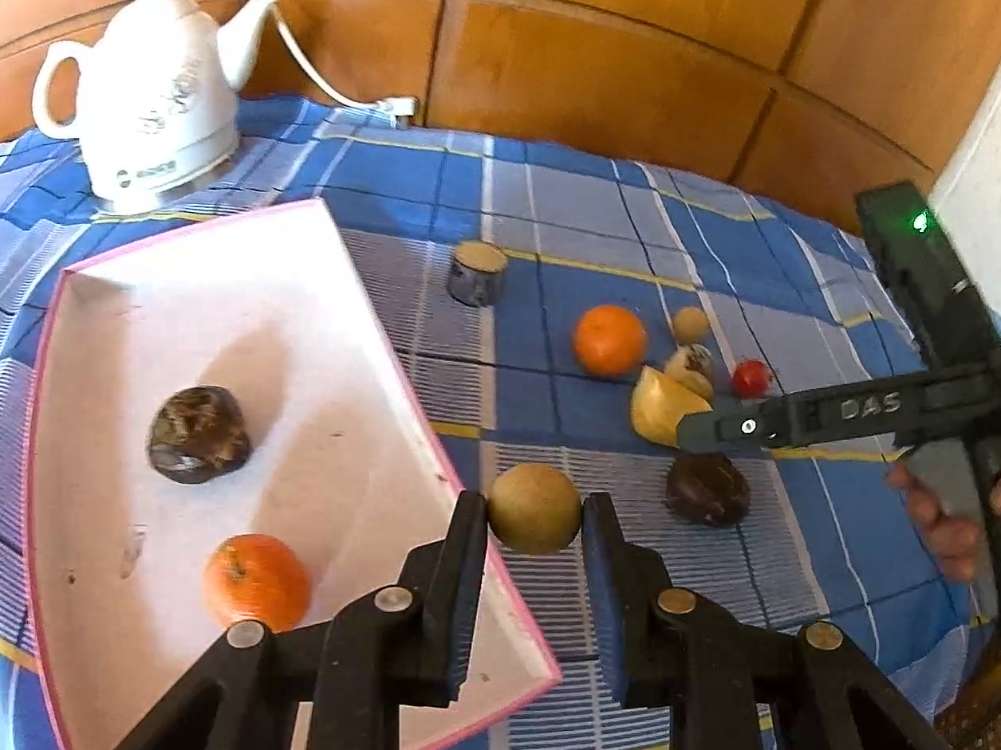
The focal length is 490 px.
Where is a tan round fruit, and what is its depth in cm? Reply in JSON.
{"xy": [533, 509], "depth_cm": 10.8}
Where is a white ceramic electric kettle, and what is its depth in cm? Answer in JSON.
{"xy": [153, 101], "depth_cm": 23.3}
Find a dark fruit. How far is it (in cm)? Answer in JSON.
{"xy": [199, 433], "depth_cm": 16.5}
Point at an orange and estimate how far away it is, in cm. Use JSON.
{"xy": [258, 581], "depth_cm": 13.1}
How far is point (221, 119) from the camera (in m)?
0.299
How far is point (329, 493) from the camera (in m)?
0.192
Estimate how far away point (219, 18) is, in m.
0.329
